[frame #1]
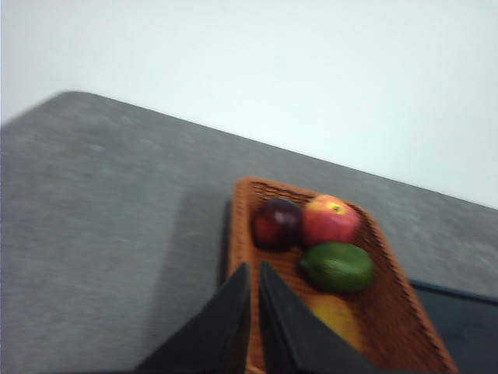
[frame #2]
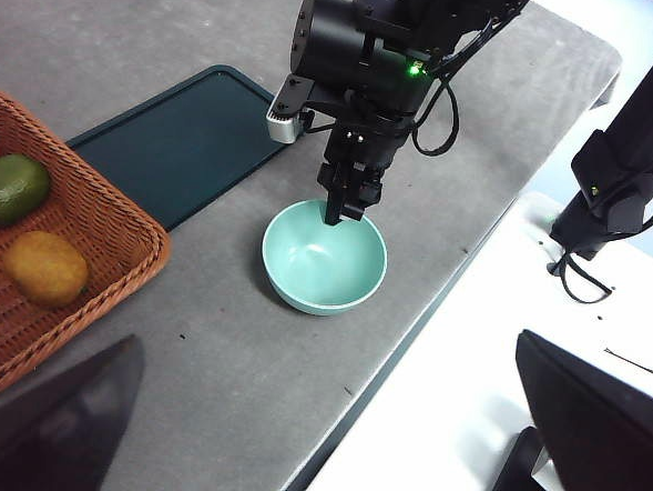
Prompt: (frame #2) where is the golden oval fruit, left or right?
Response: left

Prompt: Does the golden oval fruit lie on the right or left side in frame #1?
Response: right

